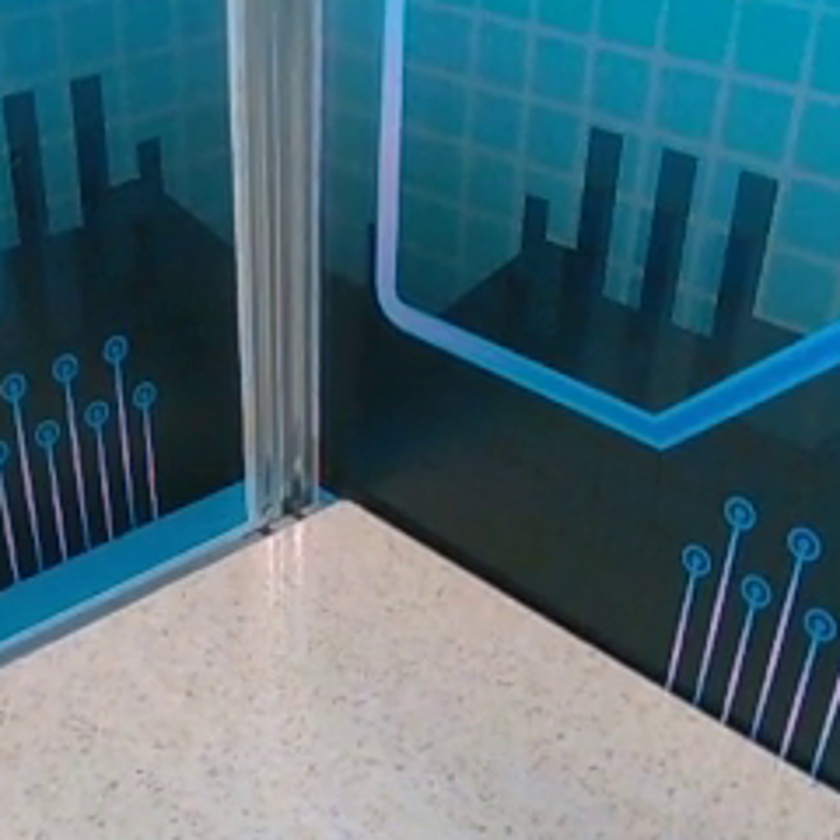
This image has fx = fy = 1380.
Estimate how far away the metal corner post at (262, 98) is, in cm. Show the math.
True size ~ 5.3 cm
Endpoints: (231, 100), (318, 97)
Size in the image = sqrt((318 - 231)**2 + (100 - 97)**2) = 87 px
Depth = focal length * true size / size in the image = 1380 * 5.3 / 87 = 84.1 cm
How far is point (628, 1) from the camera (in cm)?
64.3
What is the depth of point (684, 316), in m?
0.684
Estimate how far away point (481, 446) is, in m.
0.833
